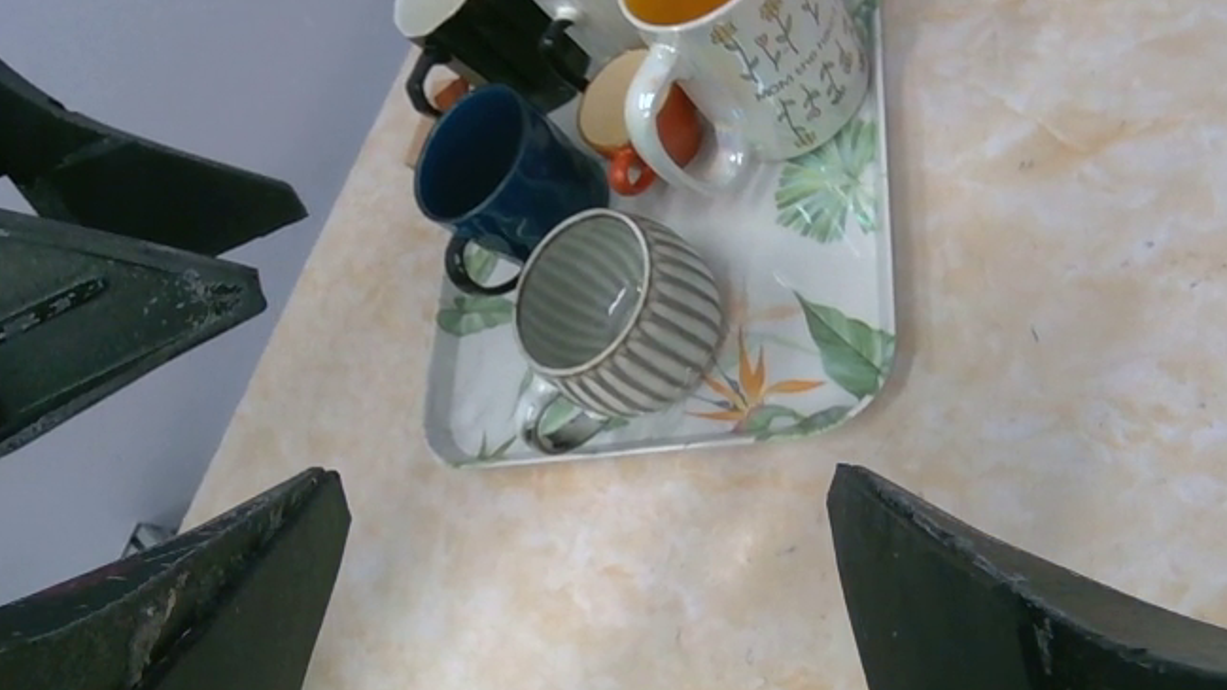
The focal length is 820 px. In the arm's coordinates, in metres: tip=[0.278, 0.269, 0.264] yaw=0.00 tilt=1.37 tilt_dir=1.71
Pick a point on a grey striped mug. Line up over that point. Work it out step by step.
Grey striped mug: at (587, 329)
Going straight down, the gripper lands at: (936, 644)
Gap right in the image: about -0.132 m
Gap up in the image: about 0.160 m
Image right, in the arm's axes = (cos(yaw), sin(yaw)) = (cos(0.00), sin(0.00)) = (1.000, 0.000)
Image up, in the arm's axes = (-sin(yaw), cos(yaw)) = (0.000, 1.000)
Move = gap right * image right + gap up * image up = -0.132 * (1.000, 0.000) + 0.160 * (0.000, 1.000) = (-0.132, 0.160) m
Goal = tip + move = (0.278, 0.269) + (-0.132, 0.160) = (0.146, 0.429) m
Length of the move = sqrt((-0.132)^2 + 0.160^2) = 0.207 m
Lined up already (within 0.02 m)? 0.207 >= 0.02, so no
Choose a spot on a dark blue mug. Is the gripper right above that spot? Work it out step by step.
Dark blue mug: at (509, 178)
Going straight down, the gripper lands at: (936, 644)
Gap right in the image: about -0.154 m
Gap up in the image: about 0.241 m
Image right, in the arm's axes = (cos(yaw), sin(yaw)) = (cos(0.00), sin(0.00)) = (1.000, 0.000)
Image up, in the arm's axes = (-sin(yaw), cos(yaw)) = (0.000, 1.000)
Move = gap right * image right + gap up * image up = -0.154 * (1.000, 0.000) + 0.241 * (0.000, 1.000) = (-0.154, 0.241) m
Goal = tip + move = (0.278, 0.269) + (-0.154, 0.241) = (0.124, 0.510) m
Length of the move = sqrt((-0.154)^2 + 0.241^2) = 0.286 m
Lined up (within 0.02 m)? 0.286 >= 0.02, so no
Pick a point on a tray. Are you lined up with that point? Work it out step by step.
Tray: at (787, 235)
Going straight down, the gripper lands at: (936, 644)
Gap right in the image: about -0.036 m
Gap up in the image: about 0.209 m
Image right, in the arm's axes = (cos(yaw), sin(yaw)) = (cos(0.00), sin(0.00)) = (1.000, 0.000)
Image up, in the arm's axes = (-sin(yaw), cos(yaw)) = (0.000, 1.000)
Move = gap right * image right + gap up * image up = -0.036 * (1.000, 0.000) + 0.209 * (0.000, 1.000) = (-0.036, 0.209) m
Goal = tip + move = (0.278, 0.269) + (-0.036, 0.209) = (0.242, 0.478) m
Length of the move = sqrt((-0.036)^2 + 0.209^2) = 0.212 m
Lined up (within 0.02 m)? 0.212 >= 0.02, so no
